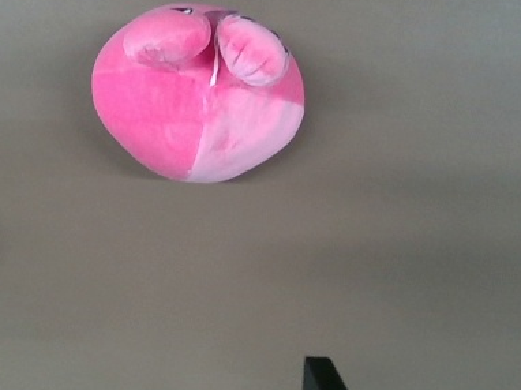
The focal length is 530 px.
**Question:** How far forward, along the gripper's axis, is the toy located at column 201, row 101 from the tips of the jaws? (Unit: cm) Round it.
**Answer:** Roughly 24 cm.

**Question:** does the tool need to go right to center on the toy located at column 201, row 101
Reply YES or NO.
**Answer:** YES.

